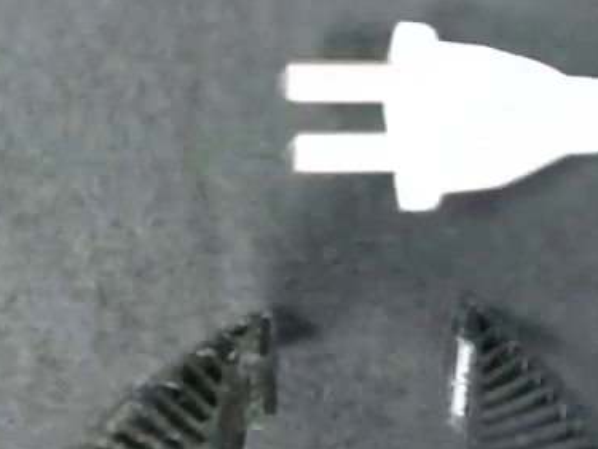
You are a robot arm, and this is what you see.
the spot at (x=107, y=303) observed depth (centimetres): 12
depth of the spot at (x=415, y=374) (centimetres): 12
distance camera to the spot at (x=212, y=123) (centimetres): 11
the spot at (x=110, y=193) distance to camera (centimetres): 11
